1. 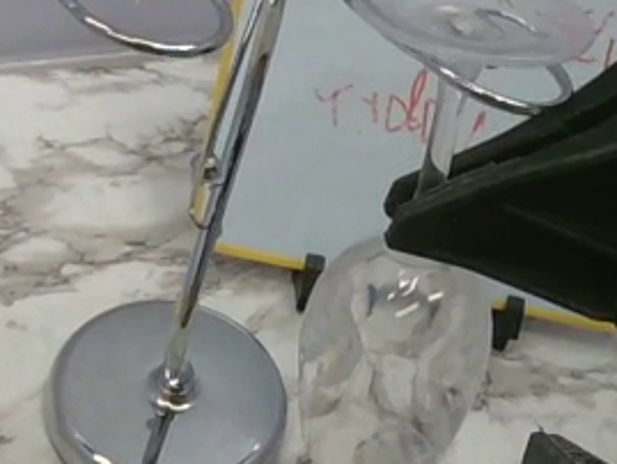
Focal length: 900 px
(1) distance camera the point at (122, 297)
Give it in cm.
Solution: ~60.1 cm
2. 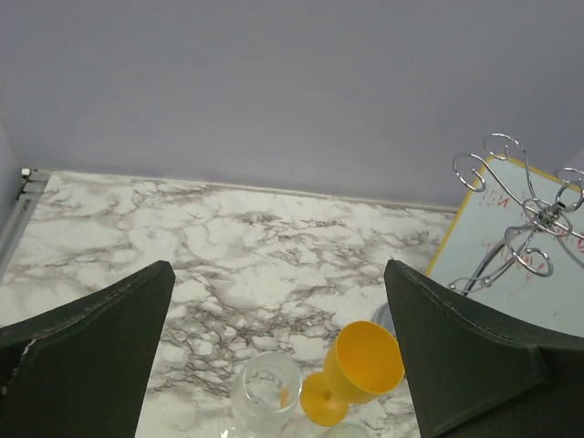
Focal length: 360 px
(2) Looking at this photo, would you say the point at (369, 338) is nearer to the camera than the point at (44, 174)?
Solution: Yes
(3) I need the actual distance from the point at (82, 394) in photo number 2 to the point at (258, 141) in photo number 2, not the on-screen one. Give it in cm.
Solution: ~65.5 cm
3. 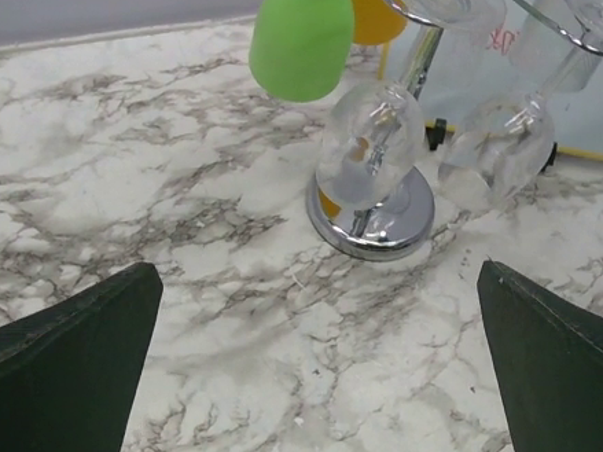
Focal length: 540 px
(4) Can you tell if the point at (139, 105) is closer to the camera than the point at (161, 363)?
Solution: No
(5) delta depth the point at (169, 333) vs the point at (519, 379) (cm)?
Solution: ~39.7 cm
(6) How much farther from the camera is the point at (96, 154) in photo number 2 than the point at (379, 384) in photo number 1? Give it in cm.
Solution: 36.7 cm
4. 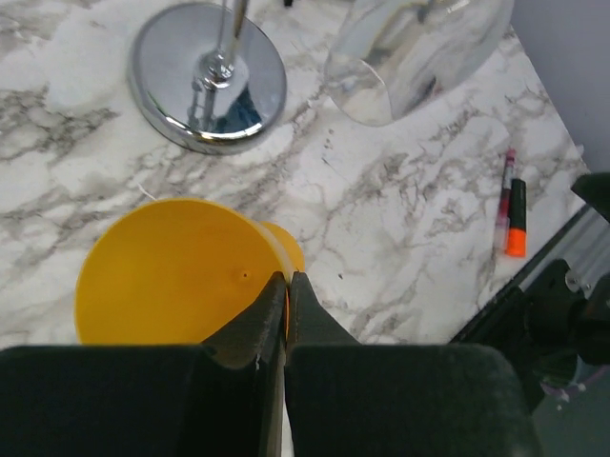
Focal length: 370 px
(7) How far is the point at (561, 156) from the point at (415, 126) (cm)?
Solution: ~26.9 cm
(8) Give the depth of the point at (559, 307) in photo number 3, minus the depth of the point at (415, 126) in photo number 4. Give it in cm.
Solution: -34.9 cm
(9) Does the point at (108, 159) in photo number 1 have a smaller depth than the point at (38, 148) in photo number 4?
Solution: No
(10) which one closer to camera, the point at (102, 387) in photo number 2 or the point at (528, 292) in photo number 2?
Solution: The point at (102, 387) in photo number 2
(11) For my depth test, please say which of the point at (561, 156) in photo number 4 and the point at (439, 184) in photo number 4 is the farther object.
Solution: The point at (561, 156) in photo number 4
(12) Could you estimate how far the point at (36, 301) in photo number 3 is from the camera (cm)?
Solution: ~51.3 cm
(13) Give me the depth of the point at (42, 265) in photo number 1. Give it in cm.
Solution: ~60.3 cm
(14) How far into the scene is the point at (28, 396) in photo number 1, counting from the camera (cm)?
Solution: ~52.8 cm
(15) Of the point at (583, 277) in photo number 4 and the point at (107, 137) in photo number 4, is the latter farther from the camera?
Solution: No
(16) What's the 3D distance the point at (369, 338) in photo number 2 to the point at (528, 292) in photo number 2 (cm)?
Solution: ~42.2 cm
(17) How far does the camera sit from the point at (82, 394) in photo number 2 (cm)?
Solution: ~8.6 cm
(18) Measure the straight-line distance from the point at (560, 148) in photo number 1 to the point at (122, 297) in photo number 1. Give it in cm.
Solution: ~38.9 cm
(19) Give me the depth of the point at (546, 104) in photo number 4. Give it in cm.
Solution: ~55.8 cm
